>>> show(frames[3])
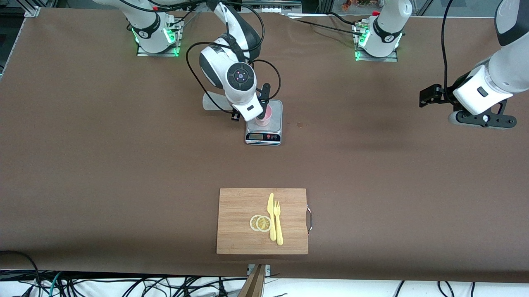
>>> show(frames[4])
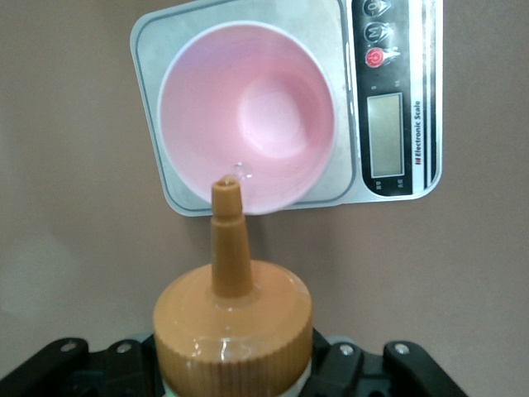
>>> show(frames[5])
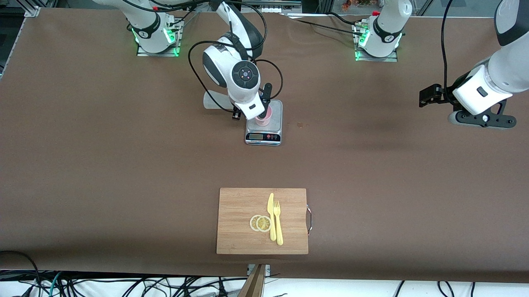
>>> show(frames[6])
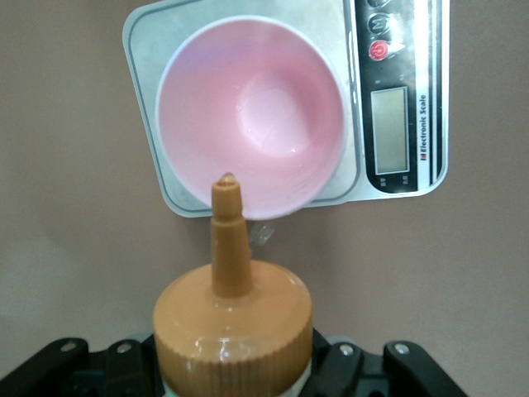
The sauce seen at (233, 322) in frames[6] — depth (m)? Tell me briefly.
Roughly 0.099 metres from the viewpoint.
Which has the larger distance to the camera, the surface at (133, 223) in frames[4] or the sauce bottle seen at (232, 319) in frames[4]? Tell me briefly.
The surface at (133, 223) in frames[4] is farther.
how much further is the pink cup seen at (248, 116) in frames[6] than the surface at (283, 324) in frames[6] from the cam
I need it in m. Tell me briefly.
Something like 0.104 metres.
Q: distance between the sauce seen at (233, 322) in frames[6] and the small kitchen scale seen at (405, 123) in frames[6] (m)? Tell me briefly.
roughly 0.167 metres
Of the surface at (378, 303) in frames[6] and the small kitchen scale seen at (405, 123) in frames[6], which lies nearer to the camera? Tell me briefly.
The nearer one is the small kitchen scale seen at (405, 123) in frames[6].
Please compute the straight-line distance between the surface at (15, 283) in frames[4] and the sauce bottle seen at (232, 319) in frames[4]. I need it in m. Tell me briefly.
Just about 0.396 metres.
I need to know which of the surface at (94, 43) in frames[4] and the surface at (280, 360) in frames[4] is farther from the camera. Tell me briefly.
The surface at (94, 43) in frames[4] sits farther back.
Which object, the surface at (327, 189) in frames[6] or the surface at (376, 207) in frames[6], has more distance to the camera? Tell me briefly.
The surface at (376, 207) in frames[6] is further away.
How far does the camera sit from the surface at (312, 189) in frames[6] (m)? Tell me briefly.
0.132 metres.
